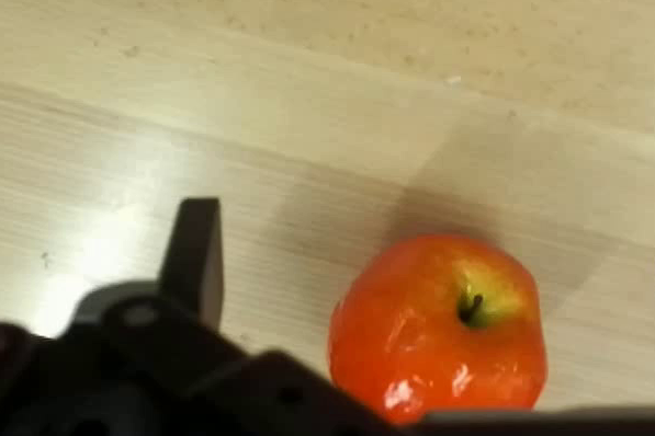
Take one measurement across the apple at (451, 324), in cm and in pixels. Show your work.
Actual size ≈ 7.3 cm
Endpoints: (328, 339), (540, 314)
Size in the image = sqrt((540 - 328)^2 + (339 - 314)^2) = 213 px
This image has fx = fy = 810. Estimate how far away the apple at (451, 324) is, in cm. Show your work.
Depth = focal length * actual size / size in the image = 810 * 7.3 / 213 = 27.8 cm
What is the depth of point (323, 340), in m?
0.353
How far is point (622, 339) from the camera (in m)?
0.333
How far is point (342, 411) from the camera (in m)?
0.086
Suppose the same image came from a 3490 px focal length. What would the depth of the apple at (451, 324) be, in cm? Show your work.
Depth = focal length * actual size / size in the image = 3490 * 7.3 / 213 = 119.6 cm
